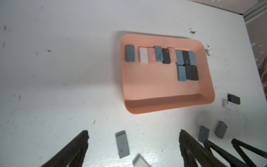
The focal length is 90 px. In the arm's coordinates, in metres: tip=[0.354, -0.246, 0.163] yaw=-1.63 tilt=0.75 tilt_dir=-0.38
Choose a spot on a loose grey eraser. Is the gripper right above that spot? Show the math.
Loose grey eraser: pixel (122, 144)
Where the gripper would land: (116, 117)
Offset right in the picture ≈ 0.016 m
Offset up in the picture ≈ -0.056 m
Picture right, in the arm's axes = (cos(yaw), sin(yaw)) = (cos(-1.63), sin(-1.63)) = (-0.059, -0.998)
Picture up, in the arm's axes = (-sin(yaw), cos(yaw)) = (0.998, -0.059)
Move = offset right * picture right + offset up * picture up = 0.016 * (-0.059, -0.998) + (-0.056) * (0.998, -0.059) = (-0.057, -0.013) m
Goal = tip + move = (0.354, -0.246) + (-0.057, -0.013) = (0.297, -0.259) m
Length of the move = sqrt((-0.057)^2 + (-0.013)^2) = 0.058 m
Lined up (within 0.02 m)? 0.058 >= 0.02, so no
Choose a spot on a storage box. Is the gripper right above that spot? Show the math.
Storage box: pixel (159, 92)
Where the gripper would land: (116, 117)
Offset right in the picture ≈ 0.121 m
Offset up in the picture ≈ 0.060 m
Picture right, in the arm's axes = (cos(yaw), sin(yaw)) = (cos(-1.63), sin(-1.63)) = (-0.059, -0.998)
Picture up, in the arm's axes = (-sin(yaw), cos(yaw)) = (0.998, -0.059)
Move = offset right * picture right + offset up * picture up = 0.121 * (-0.059, -0.998) + 0.060 * (0.998, -0.059) = (0.053, -0.124) m
Goal = tip + move = (0.354, -0.246) + (0.053, -0.124) = (0.407, -0.370) m
Length of the move = sqrt(0.053^2 + (-0.124)^2) = 0.135 m
Lined up (within 0.02 m)? 0.135 >= 0.02, so no
